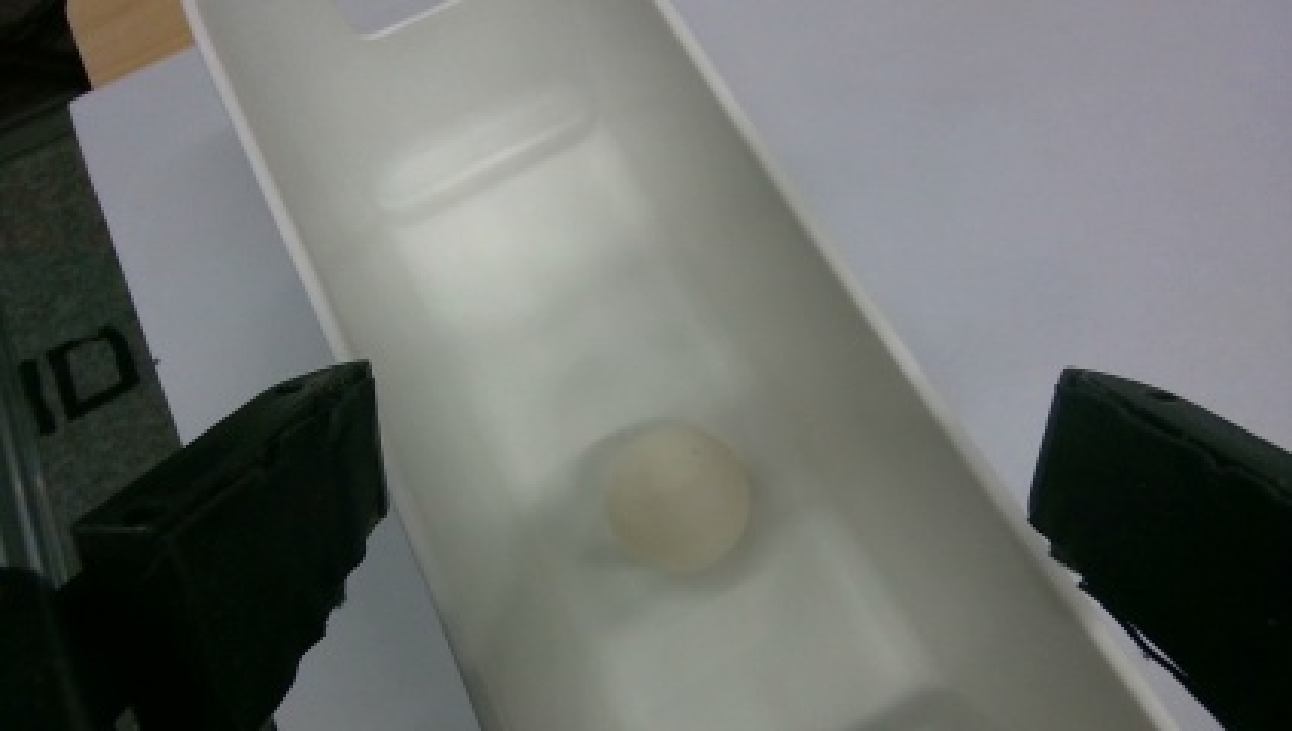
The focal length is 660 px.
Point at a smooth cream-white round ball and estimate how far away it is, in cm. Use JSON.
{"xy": [681, 479], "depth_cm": 20.8}
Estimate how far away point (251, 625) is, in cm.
6.3
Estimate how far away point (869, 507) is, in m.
0.179
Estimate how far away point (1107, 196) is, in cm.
22.9
